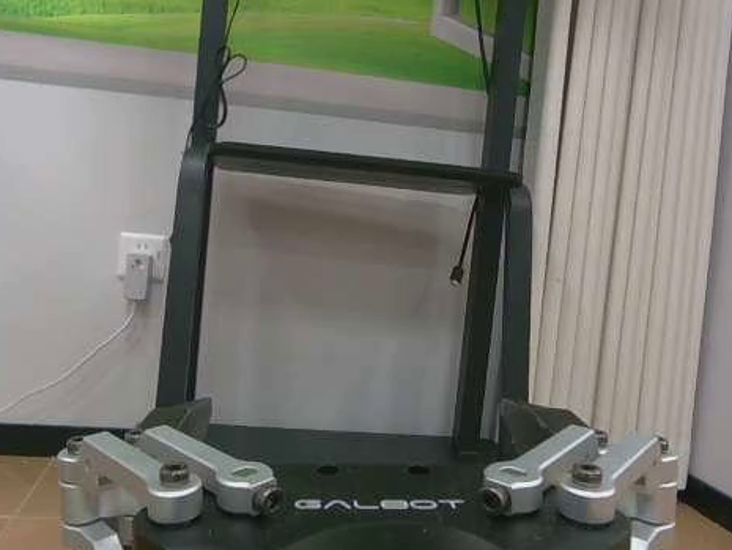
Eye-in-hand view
The point at (65, 367) has a depth from the camera of 112.0 cm.
The point at (178, 131) has a depth from the camera of 112.2 cm.
The point at (587, 300) has a depth from the camera of 115.8 cm.
The point at (266, 166) has a depth from the camera of 97.5 cm.
